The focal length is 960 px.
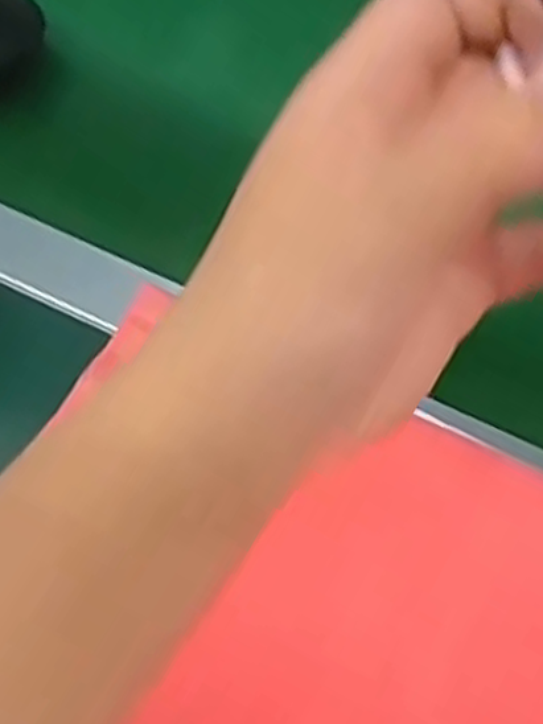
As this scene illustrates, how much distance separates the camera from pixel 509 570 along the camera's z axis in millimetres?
384

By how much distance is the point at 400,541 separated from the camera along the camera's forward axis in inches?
15.28

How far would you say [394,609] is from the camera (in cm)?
38.1

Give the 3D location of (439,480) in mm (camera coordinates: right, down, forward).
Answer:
(70, 49, 390)

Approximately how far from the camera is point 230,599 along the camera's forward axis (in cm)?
37.5

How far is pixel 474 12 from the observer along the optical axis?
0.676 feet

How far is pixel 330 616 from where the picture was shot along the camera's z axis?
376mm

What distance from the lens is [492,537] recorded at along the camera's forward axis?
15.25 inches

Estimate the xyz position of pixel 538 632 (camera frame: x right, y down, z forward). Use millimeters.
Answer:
(108, 110, 377)

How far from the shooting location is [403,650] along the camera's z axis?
37.5 centimetres

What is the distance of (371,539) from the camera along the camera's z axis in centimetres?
38.6
